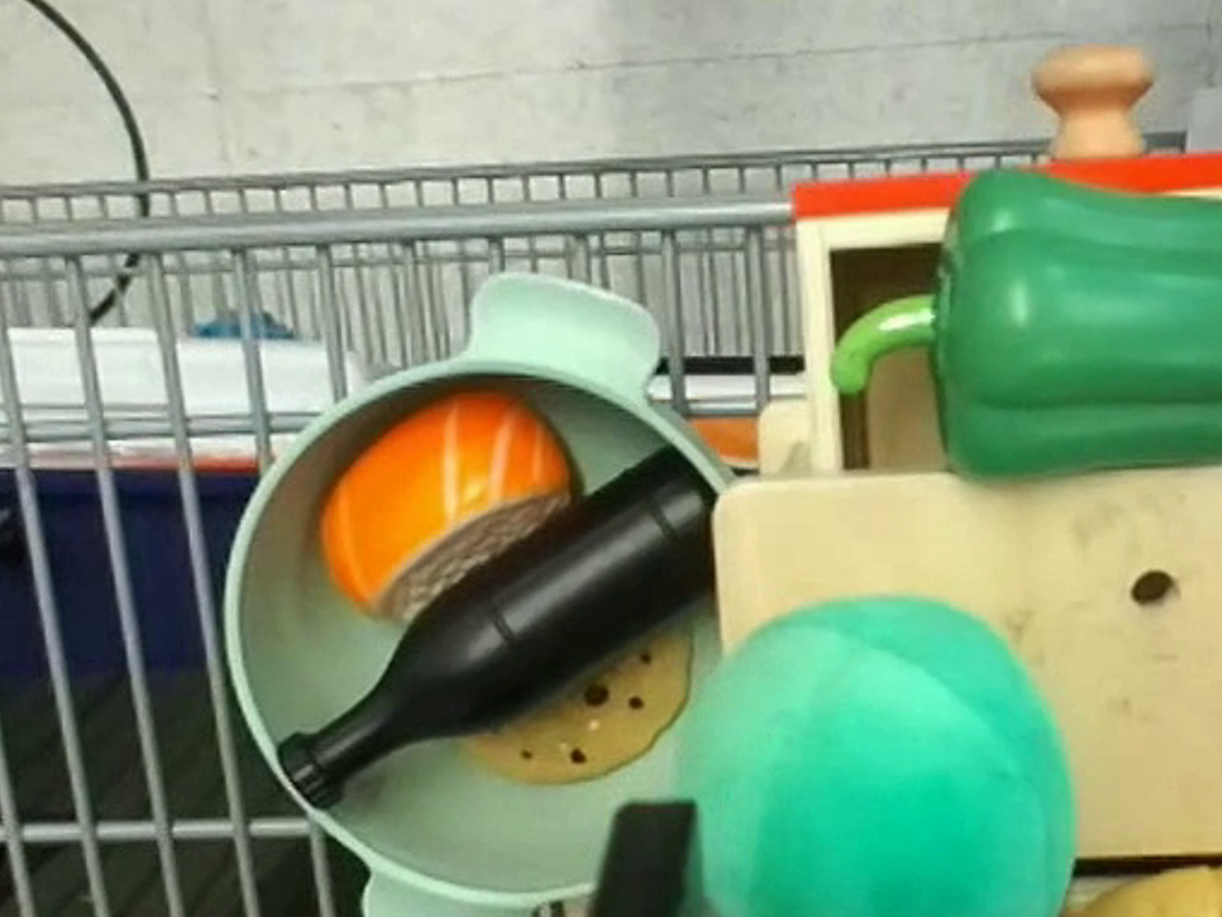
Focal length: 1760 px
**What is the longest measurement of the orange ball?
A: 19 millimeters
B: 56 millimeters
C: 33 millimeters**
B

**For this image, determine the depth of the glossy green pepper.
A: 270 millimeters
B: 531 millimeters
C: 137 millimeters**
A

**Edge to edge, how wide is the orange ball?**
34 millimeters

